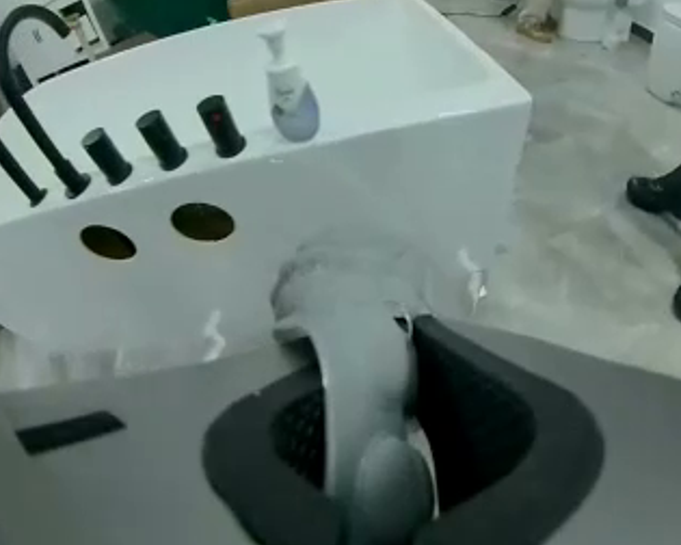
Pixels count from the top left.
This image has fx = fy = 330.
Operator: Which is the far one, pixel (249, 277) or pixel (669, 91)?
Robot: pixel (669, 91)
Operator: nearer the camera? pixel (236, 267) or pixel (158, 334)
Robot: pixel (236, 267)
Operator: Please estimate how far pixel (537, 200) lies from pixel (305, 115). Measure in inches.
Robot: 35.2 in
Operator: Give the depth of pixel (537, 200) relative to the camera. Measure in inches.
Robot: 37.6 in
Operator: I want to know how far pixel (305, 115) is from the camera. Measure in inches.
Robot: 16.2 in
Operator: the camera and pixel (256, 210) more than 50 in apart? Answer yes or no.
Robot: no
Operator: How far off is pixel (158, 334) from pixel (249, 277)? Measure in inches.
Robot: 16.3 in
